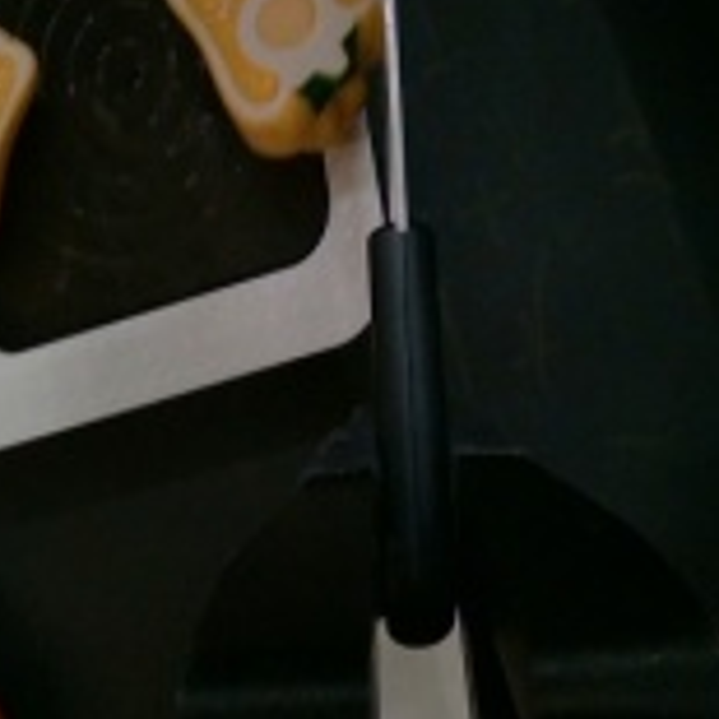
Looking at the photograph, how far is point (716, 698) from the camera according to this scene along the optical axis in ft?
0.23

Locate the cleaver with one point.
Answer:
(396, 373)

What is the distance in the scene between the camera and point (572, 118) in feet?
0.76

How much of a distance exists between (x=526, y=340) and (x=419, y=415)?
0.12m

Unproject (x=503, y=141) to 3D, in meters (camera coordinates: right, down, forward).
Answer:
(0.046, -0.053, 0.233)

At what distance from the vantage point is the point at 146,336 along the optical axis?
0.713 feet

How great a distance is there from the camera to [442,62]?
0.779ft

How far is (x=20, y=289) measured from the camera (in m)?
0.23

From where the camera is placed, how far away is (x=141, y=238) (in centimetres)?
22.5

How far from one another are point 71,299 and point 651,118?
0.611 feet

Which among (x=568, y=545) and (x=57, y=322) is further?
(x=57, y=322)

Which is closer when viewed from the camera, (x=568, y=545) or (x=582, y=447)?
(x=568, y=545)

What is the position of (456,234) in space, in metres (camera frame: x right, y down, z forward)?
(0.031, -0.030, 0.232)

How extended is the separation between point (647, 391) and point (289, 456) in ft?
0.37

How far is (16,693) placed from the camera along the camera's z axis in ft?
0.77

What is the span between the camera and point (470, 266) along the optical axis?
231 mm

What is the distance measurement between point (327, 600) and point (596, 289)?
0.17m
